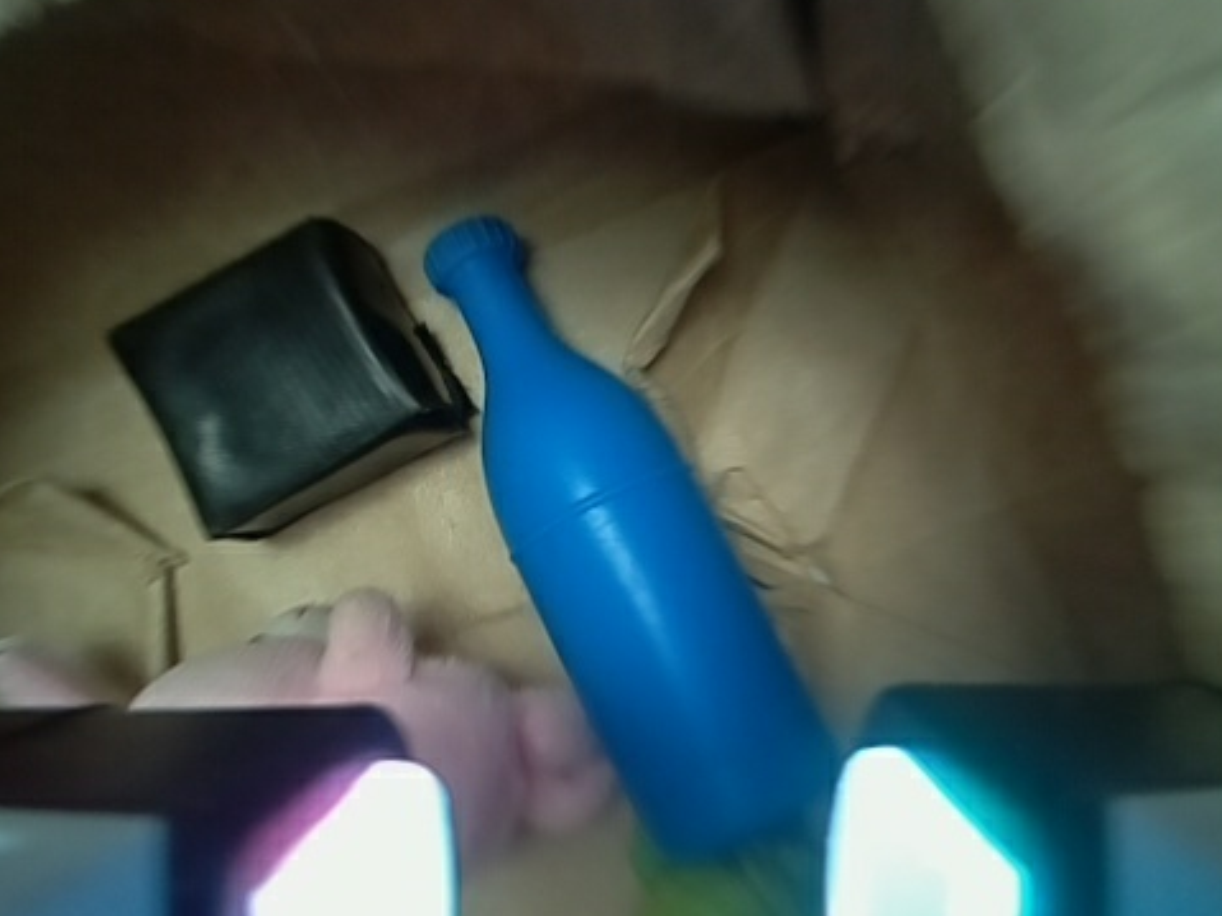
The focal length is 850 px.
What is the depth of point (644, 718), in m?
0.125
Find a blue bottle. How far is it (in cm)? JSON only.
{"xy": [705, 718], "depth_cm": 12.2}
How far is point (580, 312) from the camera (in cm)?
15.4
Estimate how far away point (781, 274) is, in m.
0.153
